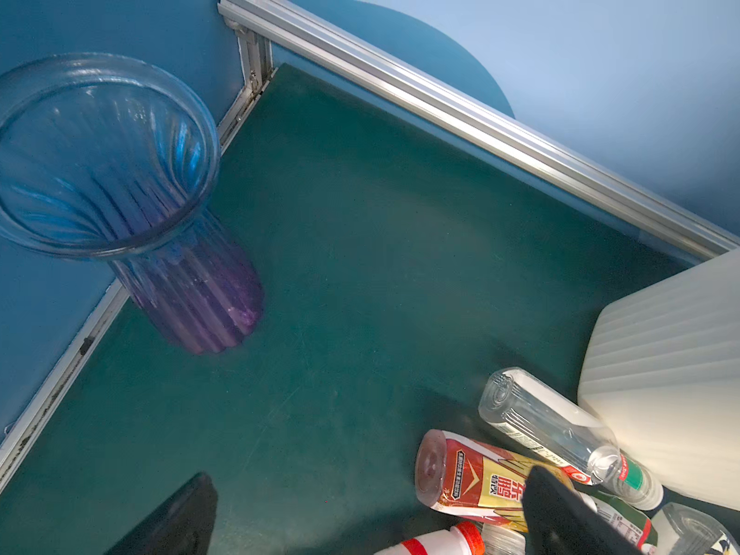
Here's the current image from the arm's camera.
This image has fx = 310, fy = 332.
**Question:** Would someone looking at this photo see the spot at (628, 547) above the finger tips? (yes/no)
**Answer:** no

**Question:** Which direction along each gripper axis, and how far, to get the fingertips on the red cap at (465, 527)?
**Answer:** 98 mm to the right, 231 mm down, 113 mm forward

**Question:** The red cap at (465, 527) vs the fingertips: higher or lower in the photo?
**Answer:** lower

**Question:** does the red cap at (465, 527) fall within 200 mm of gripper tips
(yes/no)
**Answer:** no

